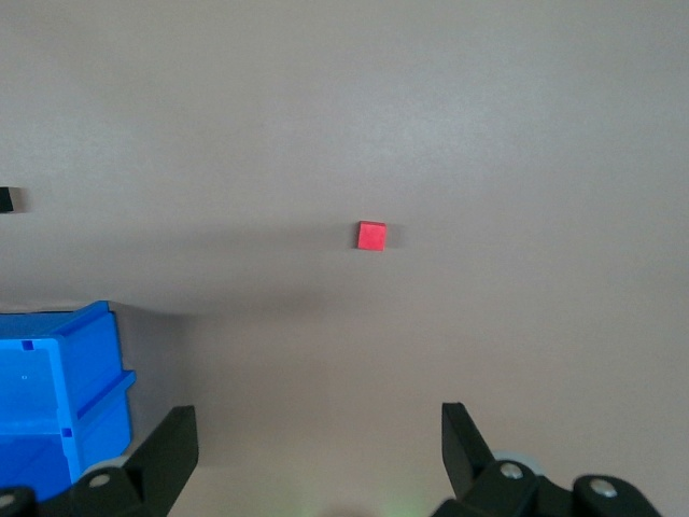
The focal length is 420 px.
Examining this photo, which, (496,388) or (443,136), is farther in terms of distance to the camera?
(496,388)

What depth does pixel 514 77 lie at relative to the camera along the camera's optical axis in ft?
1.790

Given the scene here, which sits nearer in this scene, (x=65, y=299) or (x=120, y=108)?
(x=120, y=108)

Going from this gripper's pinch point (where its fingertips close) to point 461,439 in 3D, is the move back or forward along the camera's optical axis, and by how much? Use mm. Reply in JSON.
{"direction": "back", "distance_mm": 42}

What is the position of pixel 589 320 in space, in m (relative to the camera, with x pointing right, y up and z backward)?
(0.358, -0.089, -0.611)

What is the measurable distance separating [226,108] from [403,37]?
0.253 metres

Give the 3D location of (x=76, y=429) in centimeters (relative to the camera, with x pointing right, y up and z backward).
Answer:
(-33.3, -20.8, -50.8)

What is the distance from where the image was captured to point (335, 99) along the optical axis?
0.559 meters

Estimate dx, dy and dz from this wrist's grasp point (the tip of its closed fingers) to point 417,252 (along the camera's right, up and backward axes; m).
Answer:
(0.111, 0.071, -0.435)

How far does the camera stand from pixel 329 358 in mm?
637

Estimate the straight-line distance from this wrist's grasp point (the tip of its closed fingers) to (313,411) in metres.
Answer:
0.527

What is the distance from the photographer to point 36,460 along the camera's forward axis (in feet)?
2.061

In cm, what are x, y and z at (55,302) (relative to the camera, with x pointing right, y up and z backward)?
(-44.5, -6.4, -63.0)

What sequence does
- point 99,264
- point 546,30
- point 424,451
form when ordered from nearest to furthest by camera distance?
point 546,30 → point 99,264 → point 424,451

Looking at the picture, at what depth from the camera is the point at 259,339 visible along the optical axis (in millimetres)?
634

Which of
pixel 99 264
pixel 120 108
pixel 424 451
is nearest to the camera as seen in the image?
pixel 120 108

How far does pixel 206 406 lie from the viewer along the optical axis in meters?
0.661

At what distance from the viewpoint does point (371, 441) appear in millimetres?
665

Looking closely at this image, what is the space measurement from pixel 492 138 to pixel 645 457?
55.8 centimetres

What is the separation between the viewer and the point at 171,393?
658 mm

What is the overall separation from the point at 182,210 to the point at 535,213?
0.501 metres

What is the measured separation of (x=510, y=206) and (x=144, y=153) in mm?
518

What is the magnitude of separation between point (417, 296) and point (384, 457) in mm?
274

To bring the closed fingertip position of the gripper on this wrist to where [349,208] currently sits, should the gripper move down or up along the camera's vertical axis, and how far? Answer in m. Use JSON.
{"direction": "up", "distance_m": 0.133}

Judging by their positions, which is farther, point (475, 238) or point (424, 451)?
point (424, 451)

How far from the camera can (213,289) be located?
2.032 feet

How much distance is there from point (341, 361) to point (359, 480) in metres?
0.214
